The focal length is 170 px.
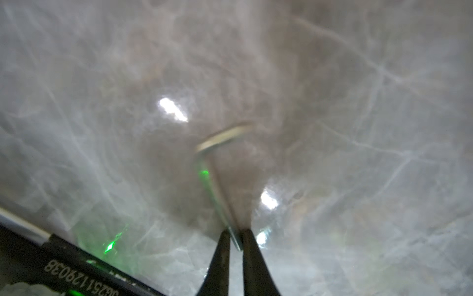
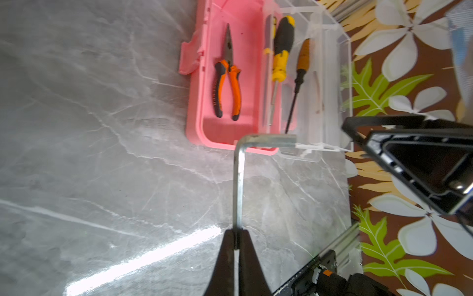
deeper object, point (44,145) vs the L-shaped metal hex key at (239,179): point (44,145)
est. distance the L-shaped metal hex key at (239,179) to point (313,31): 0.358 m
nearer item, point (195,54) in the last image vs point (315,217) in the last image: point (195,54) in the last image
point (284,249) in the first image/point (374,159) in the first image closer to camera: point (374,159) in the first image
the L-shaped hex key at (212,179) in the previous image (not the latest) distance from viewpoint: 0.074 m
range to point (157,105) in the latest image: 0.248 m
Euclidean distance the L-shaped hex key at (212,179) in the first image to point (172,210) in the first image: 0.027 m
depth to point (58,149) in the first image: 0.070 m
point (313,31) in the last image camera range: 0.318 m
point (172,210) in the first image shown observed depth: 0.082 m
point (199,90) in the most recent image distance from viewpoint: 0.213 m
